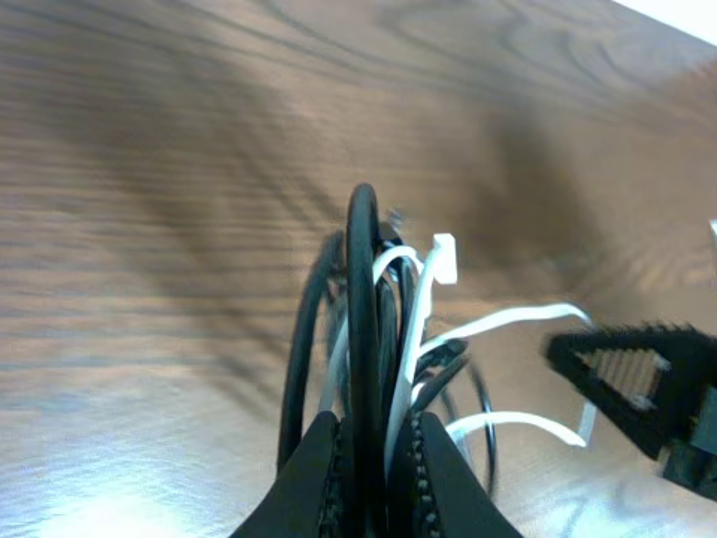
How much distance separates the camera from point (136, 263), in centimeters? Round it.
Roughly 26 centimeters
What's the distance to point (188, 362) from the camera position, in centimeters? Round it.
Roughly 27 centimeters
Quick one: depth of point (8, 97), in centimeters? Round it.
Roughly 24 centimeters
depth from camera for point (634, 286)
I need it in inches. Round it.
Roughly 20 inches
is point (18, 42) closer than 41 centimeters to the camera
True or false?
True
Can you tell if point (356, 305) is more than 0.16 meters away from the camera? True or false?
False
